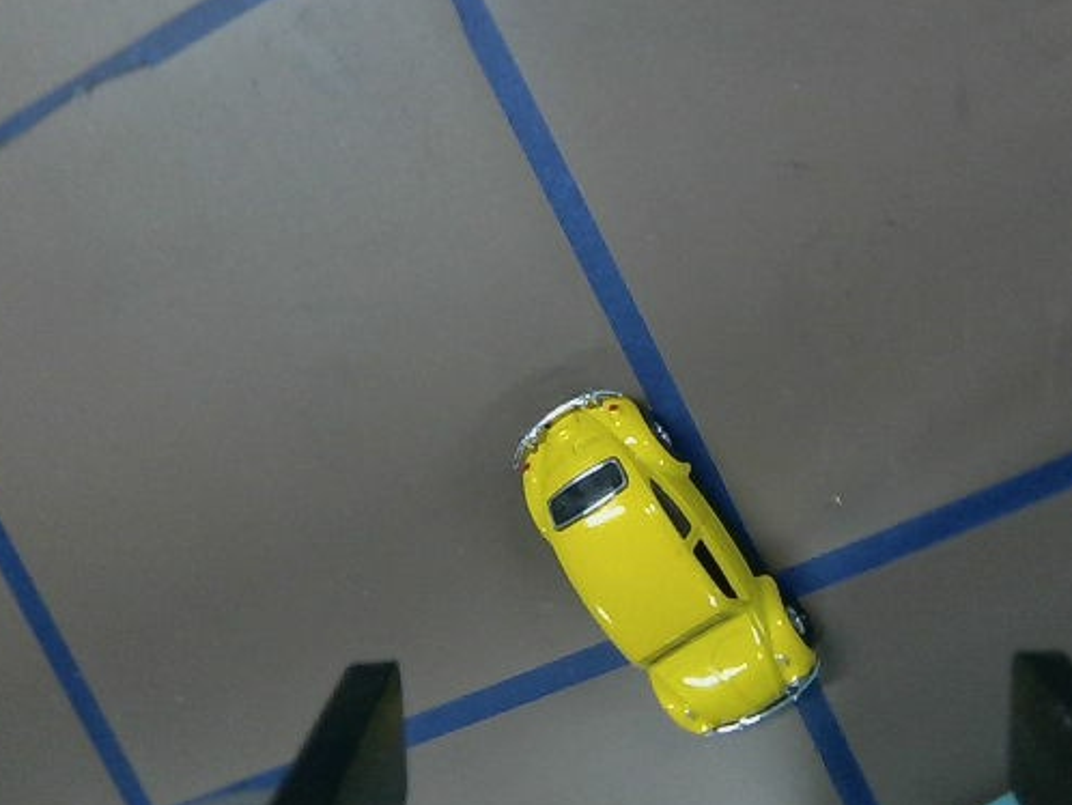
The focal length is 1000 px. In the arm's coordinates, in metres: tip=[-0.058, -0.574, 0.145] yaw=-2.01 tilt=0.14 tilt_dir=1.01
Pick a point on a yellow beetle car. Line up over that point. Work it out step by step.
Yellow beetle car: pixel (644, 545)
Where the gripper would land: (735, 460)
Error right in the image ≈ -0.024 m
Error up in the image ≈ -0.017 m
Image right, in the arm's axes = (cos(yaw), sin(yaw)) = (cos(-2.01), sin(-2.01)) = (-0.425, -0.905)
Image up, in the arm's axes = (-sin(yaw), cos(yaw)) = (0.905, -0.425)
Move = error right × image right + error up × image up = -0.024 × (-0.425, -0.905) + (-0.017) × (0.905, -0.425) = (-0.005, 0.029) m
Goal = tip + move = (-0.058, -0.574) + (-0.005, 0.029) = (-0.063, -0.545) m
Distance to move = √((-0.005)² + 0.029²) = 0.029 m
Lined up already (within 0.02 m)? 0.029 ≥ 0.02, so no
